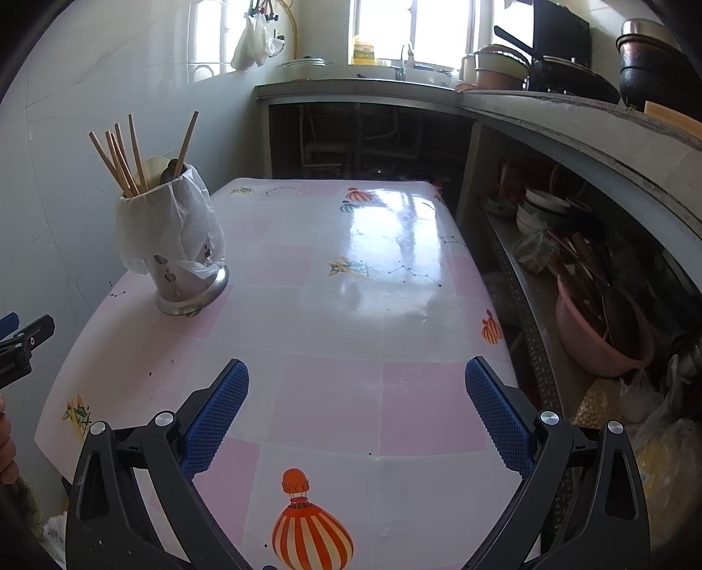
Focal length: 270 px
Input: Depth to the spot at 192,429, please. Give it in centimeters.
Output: 6.2
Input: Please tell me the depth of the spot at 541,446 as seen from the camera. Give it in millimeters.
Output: 56
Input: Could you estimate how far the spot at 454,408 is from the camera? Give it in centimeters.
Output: 22.2
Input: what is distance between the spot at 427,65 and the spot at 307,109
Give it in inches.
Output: 32.2
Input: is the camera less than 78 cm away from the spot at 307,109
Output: No.
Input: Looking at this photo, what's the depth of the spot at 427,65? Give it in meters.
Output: 1.223
